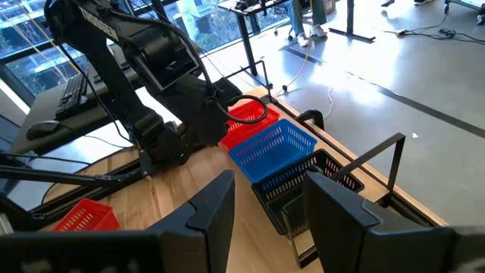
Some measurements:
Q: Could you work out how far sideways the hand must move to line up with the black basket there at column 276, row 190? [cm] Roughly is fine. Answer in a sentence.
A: Relative to the jaws, the side-to-side position of the black basket there at column 276, row 190 is 4 centimeters to the right.
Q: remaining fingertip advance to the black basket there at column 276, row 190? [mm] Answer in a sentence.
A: The fingertips would come level with the black basket there at column 276, row 190 after a forward move of 299 millimeters.
